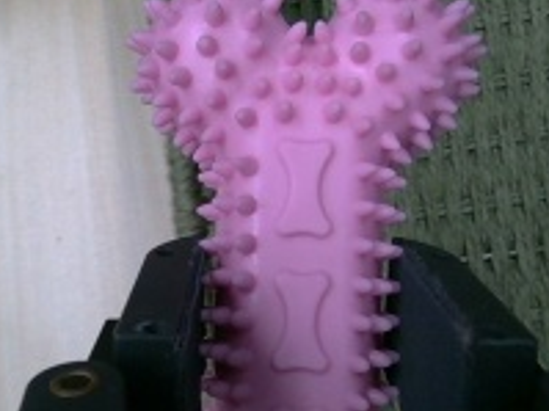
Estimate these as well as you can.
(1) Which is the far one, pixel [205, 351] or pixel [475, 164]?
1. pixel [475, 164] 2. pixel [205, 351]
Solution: 1
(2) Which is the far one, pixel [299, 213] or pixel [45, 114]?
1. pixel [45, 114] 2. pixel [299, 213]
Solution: 1
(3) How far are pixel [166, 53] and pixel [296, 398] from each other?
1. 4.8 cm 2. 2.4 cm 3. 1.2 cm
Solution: 1
